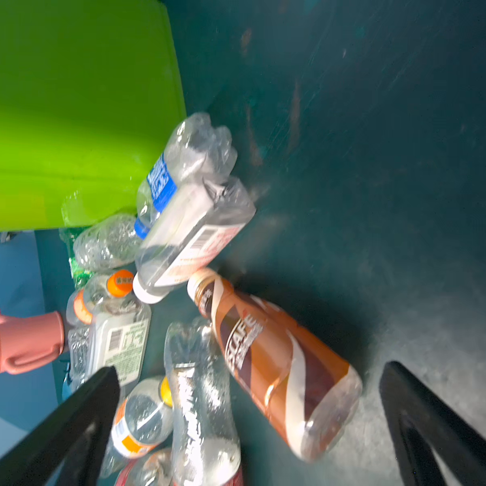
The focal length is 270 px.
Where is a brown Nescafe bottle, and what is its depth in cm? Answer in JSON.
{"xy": [302, 385], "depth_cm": 15.4}
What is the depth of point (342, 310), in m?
0.197
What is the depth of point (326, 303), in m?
0.205
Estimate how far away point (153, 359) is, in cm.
36.7
